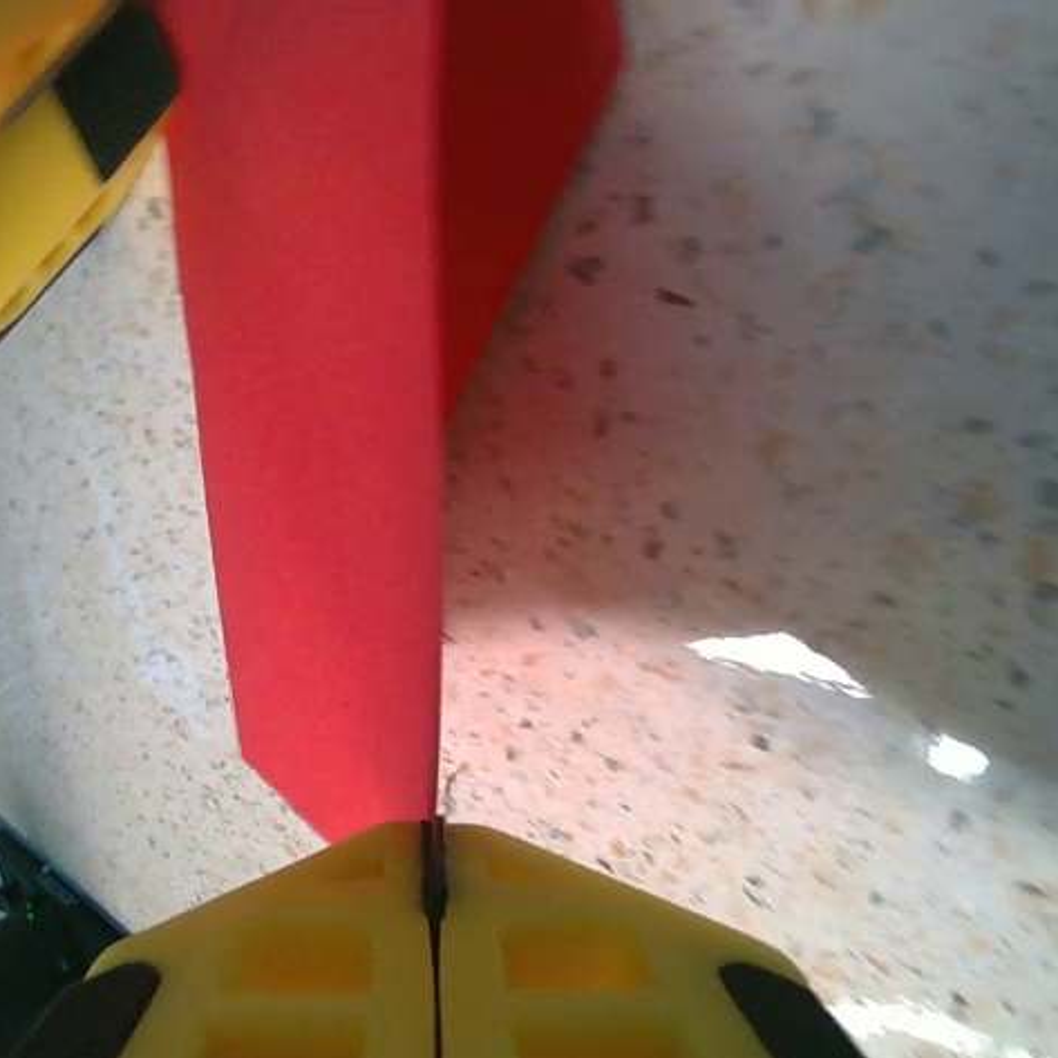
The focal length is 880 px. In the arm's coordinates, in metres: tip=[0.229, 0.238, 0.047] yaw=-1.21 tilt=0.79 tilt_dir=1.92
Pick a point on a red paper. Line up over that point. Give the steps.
Red paper: at (372, 155)
Spot straight below the gripper: (648, 706)
Error right in the picture ≈ -0.044 m
Error up in the picture ≈ 0.068 m
Picture right, in the arm's axes = (cos(yaw), sin(yaw)) = (cos(-1.21), sin(-1.21)) = (0.353, -0.936)
Picture up, in the arm's axes = (-sin(yaw), cos(yaw)) = (0.936, 0.353)
Move = error right × picture right + error up × picture up = -0.044 × (0.353, -0.936) + 0.068 × (0.936, 0.353) = (0.048, 0.065) m
New position = tip + move = (0.229, 0.238) + (0.048, 0.065) = (0.277, 0.303) m
Distance to move = √(0.048² + 0.065²) = 0.081 m
Already lined up (within 0.02 m)? 0.081 ≥ 0.02, so no
